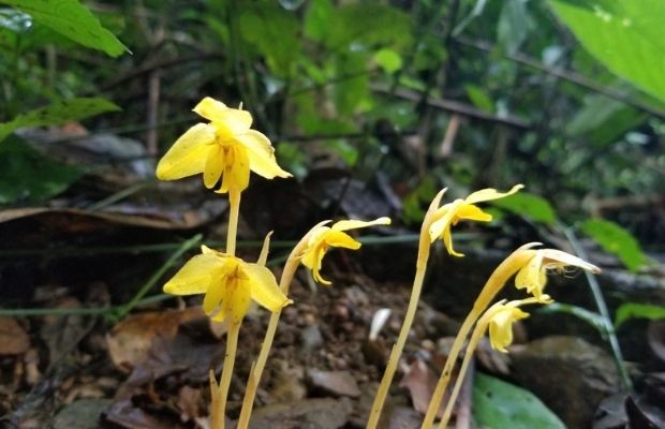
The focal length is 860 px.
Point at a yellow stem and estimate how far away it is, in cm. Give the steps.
Location: (233, 221)
Endpoints: (231, 254), (235, 191)
Span in the image = sqrt((235 - 231)^2 + (254 - 191)^2) = 63 px
Physical span: about 1.5 cm
Distance from the camera = focal length * physical span / span in the image = 860 * 1.5 / 63 = 20.5 cm
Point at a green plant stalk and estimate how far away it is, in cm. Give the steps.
Location: (601, 310)
Endpoints: (566, 226), (631, 389)
Span in the image = sqrt((631 - 566)^2 + (389 - 226)^2) = 175 px
Physical span: about 6.3 cm
Distance from the camera = focal length * physical span / span in the image = 860 * 6.3 / 175 = 31.0 cm
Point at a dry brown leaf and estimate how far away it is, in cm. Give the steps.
Location: (144, 334)
Endpoints: (108, 353), (197, 307)
Span in the image = sqrt((197 - 108)^2 + (353 - 307)^2) = 100 px
Physical span: about 3.1 cm
Distance from the camera = focal length * physical span / span in the image = 860 * 3.1 / 100 = 26.7 cm
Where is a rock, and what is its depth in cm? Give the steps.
Location: (334, 382)
Endpoints: (307, 375), (359, 389)
Span in the image = sqrt((359 - 307)^2 + (389 - 375)^2) = 54 px
Physical span: about 1.7 cm
Distance from the camera = focal length * physical span / span in the image = 860 * 1.7 / 54 = 27.1 cm
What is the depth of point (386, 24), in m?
0.366
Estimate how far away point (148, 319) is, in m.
0.275
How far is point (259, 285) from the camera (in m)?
0.197
